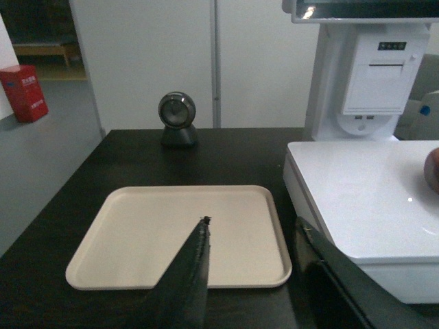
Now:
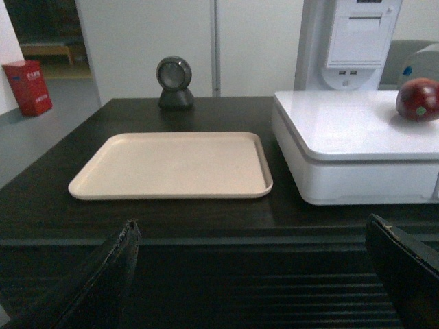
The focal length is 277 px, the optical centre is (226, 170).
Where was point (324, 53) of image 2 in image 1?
[340, 99]
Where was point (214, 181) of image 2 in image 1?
[226, 259]
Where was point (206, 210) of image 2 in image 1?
[220, 304]
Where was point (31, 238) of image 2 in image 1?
out of view
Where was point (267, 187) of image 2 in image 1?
[285, 273]
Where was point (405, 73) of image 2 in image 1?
[422, 112]
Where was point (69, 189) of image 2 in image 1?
[67, 275]
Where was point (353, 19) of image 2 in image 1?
[373, 66]
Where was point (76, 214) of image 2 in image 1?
[75, 311]
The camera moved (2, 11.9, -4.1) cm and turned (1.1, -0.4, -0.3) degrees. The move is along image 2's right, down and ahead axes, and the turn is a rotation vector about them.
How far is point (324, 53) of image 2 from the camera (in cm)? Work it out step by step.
Same point in image 1: (340, 99)
Lens distortion: small
Corrected for the turn = (340, 99) rotated by (-1.1, 0.4, 0.3) degrees = (342, 105)
Disparity in y = 105 − 53 = 52 px
Pixels from centre = 105 − 170 = -65 px
Depth = (focal length × move down − pixels from centre × move ahead) / disparity = (277 × 11.9 − (-65) × (-4.1)) / 52 = (3296.3 − 266.5) / 52 = 3029.8 / 52 = 58.3 cm
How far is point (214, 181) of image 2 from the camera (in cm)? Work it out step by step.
Same point in image 1: (226, 259)
Lens distortion: small
Corrected for the turn = (226, 259) rotated by (-1.1, 0.4, 0.3) degrees = (227, 265)
Disparity in y = 265 − 181 = 84 px
Pixels from centre = 265 − 170 = 95 px
Depth = (focal length × move down − pixels from centre × move ahead) / disparity = (277 × 11.9 − 95 × (-4.1)) / 84 = (3296.3 − (-389.5)) / 84 = 3685.8 / 84 = 43.9 cm
